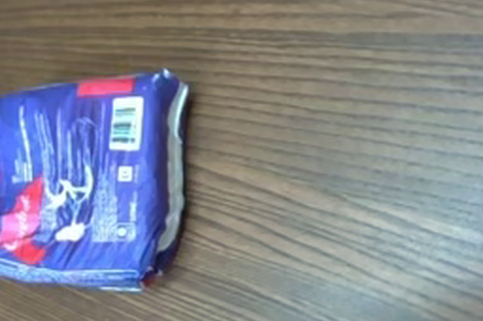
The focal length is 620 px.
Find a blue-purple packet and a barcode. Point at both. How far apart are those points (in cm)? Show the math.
Blue-purple packet: pixel (85, 135), depth ≈ 36.7 cm
Barcode: pixel (127, 106), depth ≈ 36.4 cm
Difference across the image ≈ 3.0 cm
Depth difference = 36.7 − 36.4 = 0.3 cm
Straight-line distance = √(difference across the image² + depth difference²) = √(3.0² + 0.3²) = 3.0 cm
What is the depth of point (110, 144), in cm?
36.2
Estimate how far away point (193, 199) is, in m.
0.404
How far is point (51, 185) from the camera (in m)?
0.367
